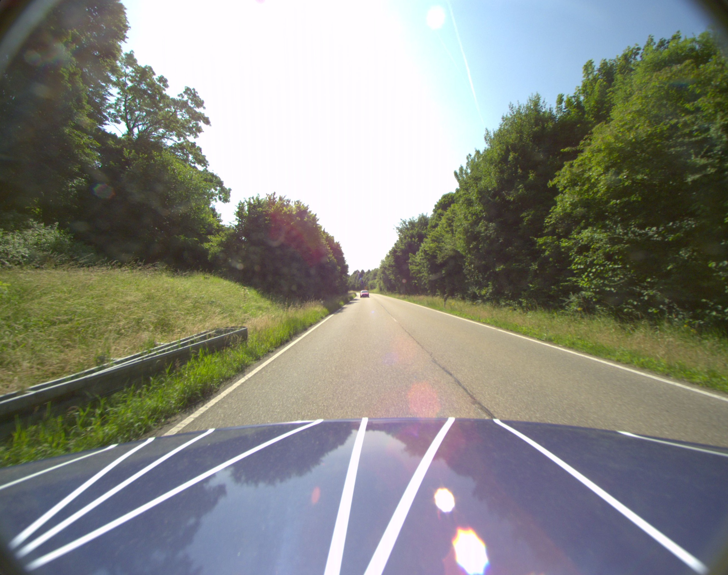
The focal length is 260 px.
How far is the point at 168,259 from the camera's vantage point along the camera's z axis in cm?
3059

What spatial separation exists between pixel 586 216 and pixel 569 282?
7.82 ft

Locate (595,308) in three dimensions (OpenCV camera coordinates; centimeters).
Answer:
(733, 59, 814)

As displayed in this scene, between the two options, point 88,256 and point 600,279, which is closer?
point 600,279

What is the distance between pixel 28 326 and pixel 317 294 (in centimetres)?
2486

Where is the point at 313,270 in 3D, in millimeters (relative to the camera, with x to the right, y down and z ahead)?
(-5909, -2274, 29140)

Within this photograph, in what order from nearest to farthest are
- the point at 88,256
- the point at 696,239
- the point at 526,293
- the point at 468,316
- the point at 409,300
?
the point at 696,239 → the point at 526,293 → the point at 468,316 → the point at 88,256 → the point at 409,300

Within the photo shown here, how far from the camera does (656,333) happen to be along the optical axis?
6.73m

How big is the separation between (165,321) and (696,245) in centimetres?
1306

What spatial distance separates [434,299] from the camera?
23.1 metres

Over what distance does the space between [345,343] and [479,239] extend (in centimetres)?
1107

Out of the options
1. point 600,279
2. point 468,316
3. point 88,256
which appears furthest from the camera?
point 88,256

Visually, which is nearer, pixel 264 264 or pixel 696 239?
pixel 696 239

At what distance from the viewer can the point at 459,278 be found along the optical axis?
20.4 metres

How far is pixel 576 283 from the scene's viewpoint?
8471 mm

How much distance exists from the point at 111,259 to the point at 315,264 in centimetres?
1599

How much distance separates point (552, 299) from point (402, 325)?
6.18m

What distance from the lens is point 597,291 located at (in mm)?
7815

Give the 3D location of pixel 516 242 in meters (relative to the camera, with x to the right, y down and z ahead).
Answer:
(7.19, -2.28, 12.13)

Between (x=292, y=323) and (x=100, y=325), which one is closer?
(x=100, y=325)

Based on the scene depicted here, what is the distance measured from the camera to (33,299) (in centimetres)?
531

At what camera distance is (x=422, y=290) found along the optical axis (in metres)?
31.1

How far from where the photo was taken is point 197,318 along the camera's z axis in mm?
9316
